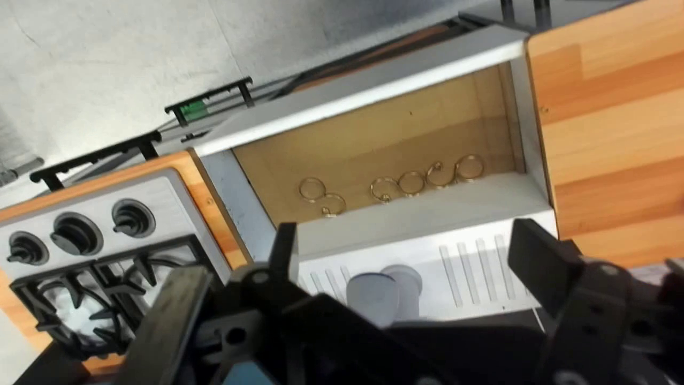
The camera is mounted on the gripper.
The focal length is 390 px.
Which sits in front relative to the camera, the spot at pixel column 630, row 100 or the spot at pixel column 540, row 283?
spot at pixel column 540, row 283
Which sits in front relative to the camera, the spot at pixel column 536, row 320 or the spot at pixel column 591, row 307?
spot at pixel column 591, row 307
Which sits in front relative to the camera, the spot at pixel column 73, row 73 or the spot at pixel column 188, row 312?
spot at pixel column 188, row 312
